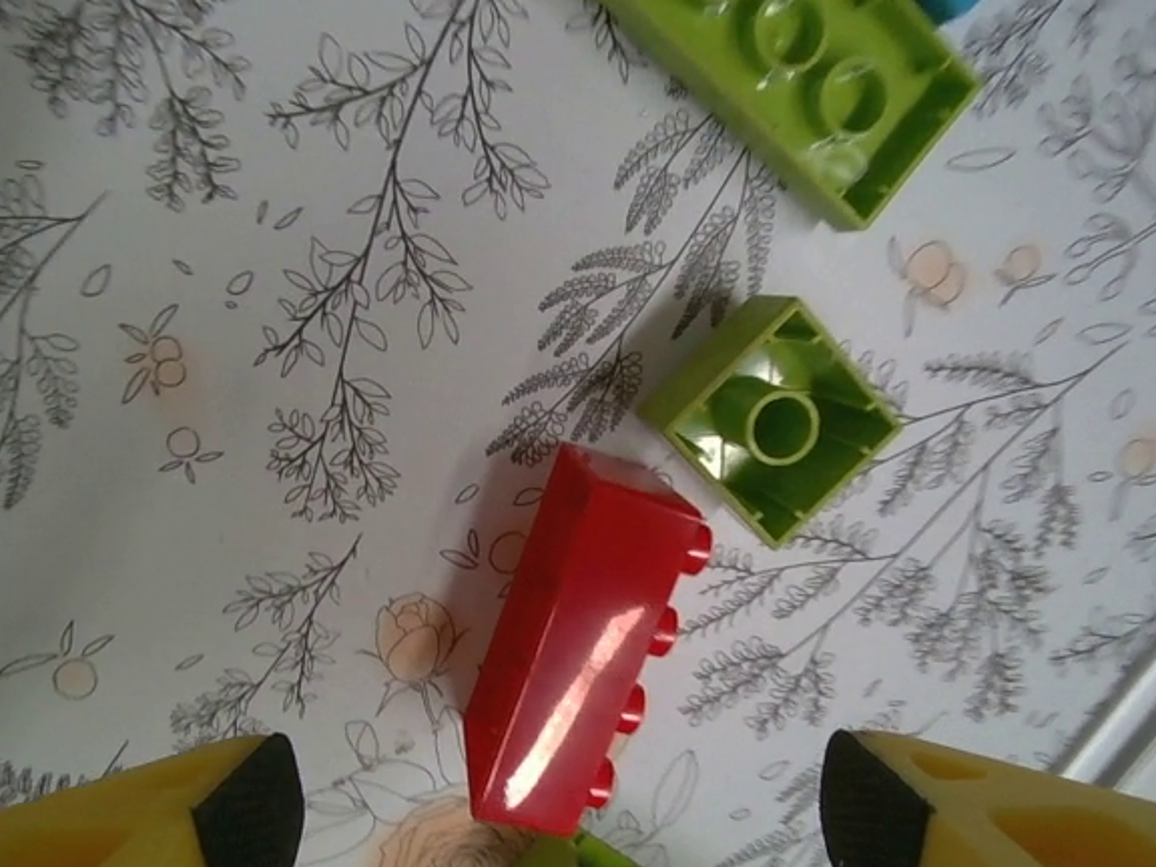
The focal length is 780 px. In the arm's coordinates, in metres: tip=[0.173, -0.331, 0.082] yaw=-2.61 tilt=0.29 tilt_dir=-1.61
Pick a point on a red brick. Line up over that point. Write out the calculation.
Red brick: at (579, 641)
Spot straight below the gripper: (521, 641)
Error right in the image ≈ 0.009 m
Error up in the image ≈ 0.001 m
Image right, in the arm's axes = (cos(yaw), sin(yaw)) = (cos(-2.61), sin(-2.61)) = (-0.862, -0.507)
Image up, in the arm's axes = (-sin(yaw), cos(yaw)) = (0.507, -0.862)
Move = error right · image right + error up · image up = 0.009 · (-0.862, -0.507) + 0.001 · (0.507, -0.862) = (-0.007, -0.005) m
New position = tip + move = (0.173, -0.331) + (-0.007, -0.005) = (0.166, -0.336) m
Distance to move = √((-0.007)² + (-0.005)²) = 0.009 m
Already lined up (within 0.02 m)? 0.009 < 0.02, so yes
